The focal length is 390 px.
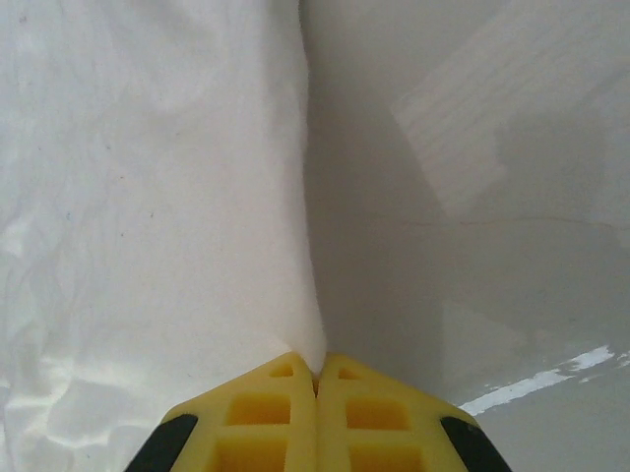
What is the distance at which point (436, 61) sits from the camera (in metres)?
0.124

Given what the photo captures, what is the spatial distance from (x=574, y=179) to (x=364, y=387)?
0.089m

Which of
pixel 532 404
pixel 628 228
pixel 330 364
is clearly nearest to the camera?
pixel 330 364

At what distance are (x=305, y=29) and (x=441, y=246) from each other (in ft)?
0.308

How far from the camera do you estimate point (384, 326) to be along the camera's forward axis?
0.149 m

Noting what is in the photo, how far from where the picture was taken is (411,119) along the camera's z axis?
131 millimetres

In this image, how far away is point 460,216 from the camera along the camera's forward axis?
129 millimetres

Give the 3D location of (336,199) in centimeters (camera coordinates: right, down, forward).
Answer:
(0.9, -1.4, 14.9)

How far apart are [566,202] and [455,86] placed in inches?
1.92

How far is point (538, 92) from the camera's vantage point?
11.2cm

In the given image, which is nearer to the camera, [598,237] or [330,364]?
[330,364]

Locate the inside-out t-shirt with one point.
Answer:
(149, 197)

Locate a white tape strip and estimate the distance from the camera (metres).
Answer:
[536, 378], 0.126 metres

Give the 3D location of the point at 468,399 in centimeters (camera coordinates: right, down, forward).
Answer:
(5.6, 5.9, 13.9)

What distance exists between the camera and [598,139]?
107 millimetres

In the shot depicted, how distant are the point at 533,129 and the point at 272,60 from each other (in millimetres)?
91

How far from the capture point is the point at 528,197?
11.8cm

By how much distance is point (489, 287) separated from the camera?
12.8cm

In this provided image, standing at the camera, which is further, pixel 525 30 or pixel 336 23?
pixel 336 23
